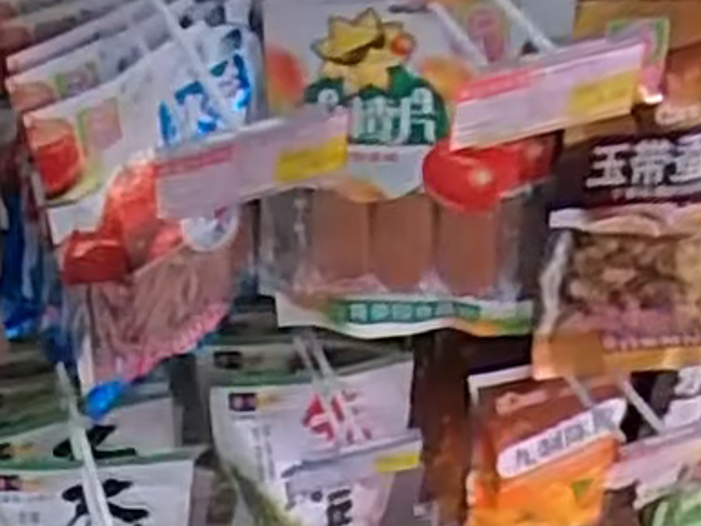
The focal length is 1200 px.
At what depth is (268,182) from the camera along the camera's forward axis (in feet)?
1.766

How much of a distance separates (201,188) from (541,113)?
156mm

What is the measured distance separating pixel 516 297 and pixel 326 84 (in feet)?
0.611

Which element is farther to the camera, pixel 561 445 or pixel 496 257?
pixel 561 445

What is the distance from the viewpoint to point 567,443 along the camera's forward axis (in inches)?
36.84

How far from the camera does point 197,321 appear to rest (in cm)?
73.0

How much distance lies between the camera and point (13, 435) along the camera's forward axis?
0.807 meters

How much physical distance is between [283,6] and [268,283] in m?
0.199

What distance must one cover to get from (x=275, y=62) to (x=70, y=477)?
33.0 cm

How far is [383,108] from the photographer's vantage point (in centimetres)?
65.8

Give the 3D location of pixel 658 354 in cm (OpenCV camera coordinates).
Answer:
(17.7, 5.4, 76.3)

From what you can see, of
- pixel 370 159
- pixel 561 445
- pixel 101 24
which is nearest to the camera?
pixel 101 24

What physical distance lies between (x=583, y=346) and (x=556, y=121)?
0.224 metres

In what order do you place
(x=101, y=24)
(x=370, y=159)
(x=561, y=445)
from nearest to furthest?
1. (x=101, y=24)
2. (x=370, y=159)
3. (x=561, y=445)

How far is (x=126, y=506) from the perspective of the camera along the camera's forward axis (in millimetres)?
824

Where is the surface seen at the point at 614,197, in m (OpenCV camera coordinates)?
(0.139, -0.036, 0.692)

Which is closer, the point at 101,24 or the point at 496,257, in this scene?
the point at 101,24

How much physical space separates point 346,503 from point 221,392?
15.4cm

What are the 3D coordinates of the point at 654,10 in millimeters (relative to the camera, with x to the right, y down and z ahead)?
(145, -124, 628)

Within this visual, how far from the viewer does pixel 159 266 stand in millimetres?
661

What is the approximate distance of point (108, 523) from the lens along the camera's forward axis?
824 mm

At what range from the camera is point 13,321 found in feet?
2.406

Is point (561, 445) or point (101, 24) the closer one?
point (101, 24)
